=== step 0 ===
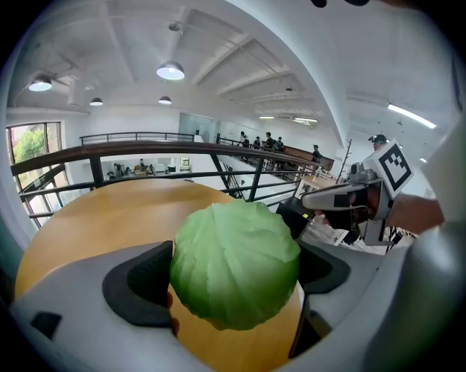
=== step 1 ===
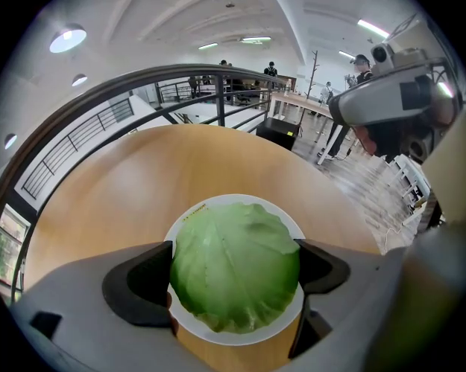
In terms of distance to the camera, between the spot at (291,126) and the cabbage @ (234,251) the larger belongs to the spot at (291,126).
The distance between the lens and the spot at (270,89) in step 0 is 12 feet.
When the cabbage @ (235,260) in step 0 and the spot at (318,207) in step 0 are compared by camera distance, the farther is the spot at (318,207) in step 0.
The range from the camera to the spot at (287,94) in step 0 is 12 feet.
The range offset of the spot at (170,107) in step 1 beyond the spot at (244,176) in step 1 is 1 foot.
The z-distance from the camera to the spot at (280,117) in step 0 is 19 feet.
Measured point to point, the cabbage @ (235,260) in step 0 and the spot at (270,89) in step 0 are 19 feet apart.
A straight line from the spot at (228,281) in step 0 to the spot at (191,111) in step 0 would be 23 feet long.
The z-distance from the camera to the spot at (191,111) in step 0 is 17 feet.
